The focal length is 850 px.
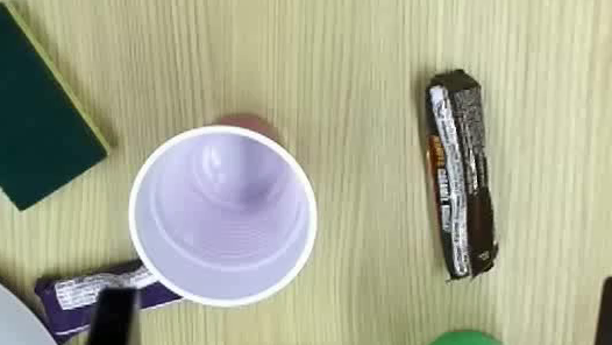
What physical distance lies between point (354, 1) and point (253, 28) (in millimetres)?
60

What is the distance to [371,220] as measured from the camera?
0.54 m

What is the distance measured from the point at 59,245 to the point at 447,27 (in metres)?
0.28

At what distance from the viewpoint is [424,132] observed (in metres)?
0.52

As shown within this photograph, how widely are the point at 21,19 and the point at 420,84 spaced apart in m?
0.24

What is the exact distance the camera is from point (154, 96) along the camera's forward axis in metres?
0.52

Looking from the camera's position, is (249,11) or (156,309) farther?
(156,309)

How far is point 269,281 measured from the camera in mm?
427

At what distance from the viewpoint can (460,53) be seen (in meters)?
0.51

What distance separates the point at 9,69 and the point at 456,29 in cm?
26.2

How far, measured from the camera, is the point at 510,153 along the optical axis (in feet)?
1.73

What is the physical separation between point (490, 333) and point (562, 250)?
6.9 centimetres

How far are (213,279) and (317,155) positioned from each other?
11.9 cm

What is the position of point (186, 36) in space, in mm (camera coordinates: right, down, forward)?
(-72, -81, 511)

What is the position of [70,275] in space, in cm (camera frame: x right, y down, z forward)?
(-15.5, 6.8, 54.6)

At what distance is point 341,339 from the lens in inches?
21.87

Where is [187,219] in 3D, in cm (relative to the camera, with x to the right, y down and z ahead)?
(-6.9, 2.7, 48.9)

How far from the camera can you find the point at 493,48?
51.2cm

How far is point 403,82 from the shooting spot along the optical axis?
0.52m
